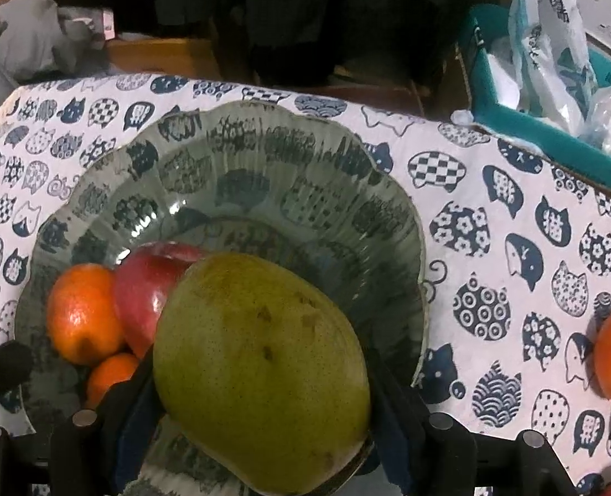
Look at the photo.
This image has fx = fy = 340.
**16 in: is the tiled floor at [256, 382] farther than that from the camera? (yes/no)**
Not found

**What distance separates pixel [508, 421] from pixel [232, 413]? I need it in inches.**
6.6

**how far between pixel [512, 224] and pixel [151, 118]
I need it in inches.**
11.7

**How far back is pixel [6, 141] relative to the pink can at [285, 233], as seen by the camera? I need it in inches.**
Not found

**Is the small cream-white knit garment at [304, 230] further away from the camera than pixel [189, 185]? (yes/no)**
Not found

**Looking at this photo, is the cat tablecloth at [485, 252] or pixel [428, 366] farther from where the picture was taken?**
cat tablecloth at [485, 252]

